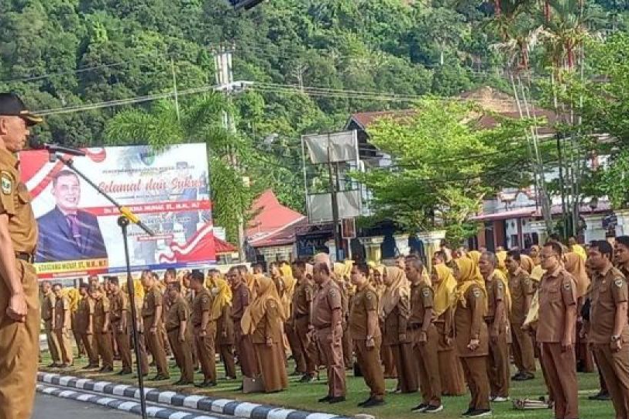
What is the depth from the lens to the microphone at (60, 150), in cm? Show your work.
Opposite edges: (40, 146), (86, 152)
Actual size parallel to the image plane ≈ 26.2 cm
Apparent size = √((86 - 40)² + (152 - 146)²) = 46 px
Focal length ≈ 1240 px
Depth = focal length · actual size / apparent size = 1240 · 26.2 / 46 = 706.3 cm
